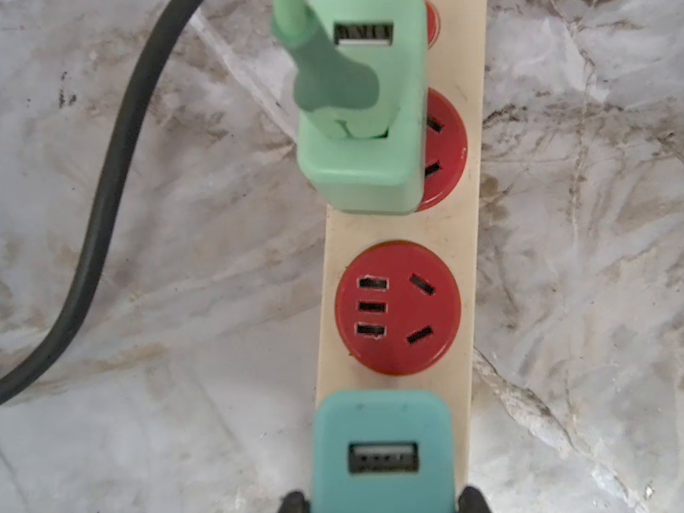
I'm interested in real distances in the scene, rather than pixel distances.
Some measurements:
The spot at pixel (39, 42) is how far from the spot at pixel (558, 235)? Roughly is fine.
200 mm

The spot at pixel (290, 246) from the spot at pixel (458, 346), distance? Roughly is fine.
69 mm

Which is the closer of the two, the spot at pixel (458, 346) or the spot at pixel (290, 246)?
the spot at pixel (458, 346)

